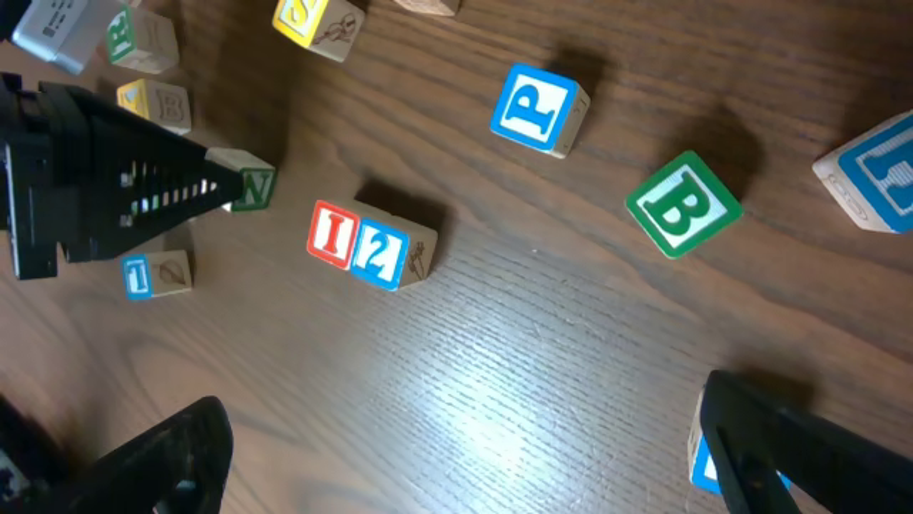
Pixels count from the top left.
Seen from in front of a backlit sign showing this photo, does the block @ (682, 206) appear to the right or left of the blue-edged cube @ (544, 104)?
right

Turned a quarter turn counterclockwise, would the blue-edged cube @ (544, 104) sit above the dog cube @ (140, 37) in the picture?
yes

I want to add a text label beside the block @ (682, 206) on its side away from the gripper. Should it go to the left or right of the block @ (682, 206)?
right

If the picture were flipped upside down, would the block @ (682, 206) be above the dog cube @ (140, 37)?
yes

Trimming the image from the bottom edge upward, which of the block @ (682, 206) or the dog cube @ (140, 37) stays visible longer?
the dog cube

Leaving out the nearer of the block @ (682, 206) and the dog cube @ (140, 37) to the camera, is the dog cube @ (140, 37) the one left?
yes

